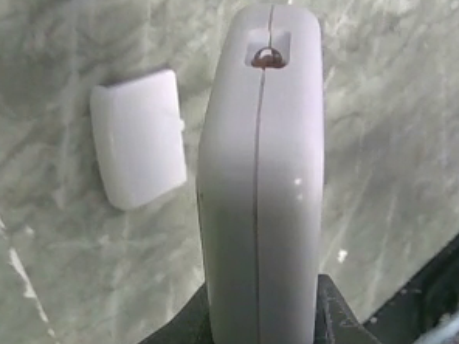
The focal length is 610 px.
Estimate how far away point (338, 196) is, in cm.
35.2
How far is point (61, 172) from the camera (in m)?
0.216
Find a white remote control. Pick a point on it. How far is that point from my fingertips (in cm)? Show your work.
Where the fingertips would meet: pixel (276, 285), depth ≈ 14.9 cm
White remote control: pixel (259, 177), depth ≈ 7.8 cm
Ahead = object depth - fingertip depth = 7.8 - 14.9 = -7.1 cm
Right of the fingertips ≈ 0.1 cm
Down from the fingertips ≈ -2.2 cm
Straight-line distance = √(ahead² + right² + down²) = √((-7.1)² + 0.1² + (-2.2)²) = 7.4 cm
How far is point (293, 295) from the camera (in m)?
0.090
